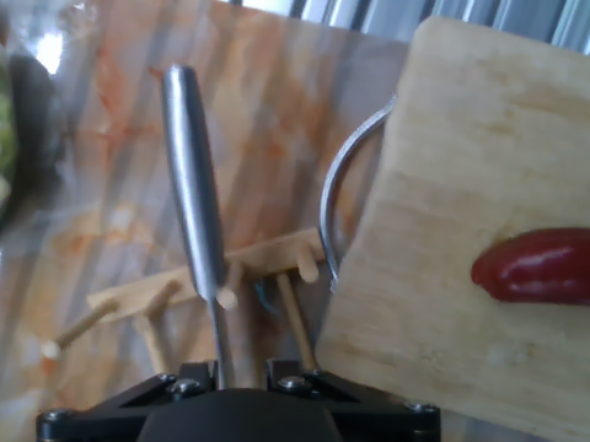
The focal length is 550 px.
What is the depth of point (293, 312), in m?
0.362
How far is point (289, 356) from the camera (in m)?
0.375
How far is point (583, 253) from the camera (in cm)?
30.4
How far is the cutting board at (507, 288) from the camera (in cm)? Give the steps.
Actual size: about 23.2 cm
Opposite edges: (471, 415), (575, 54)
Size in the image = sqrt((575 - 471)^2 + (415 - 54)^2) = 376 px
Depth = focal length * actual size / size in the image = 550 * 23.2 / 376 = 33.9 cm
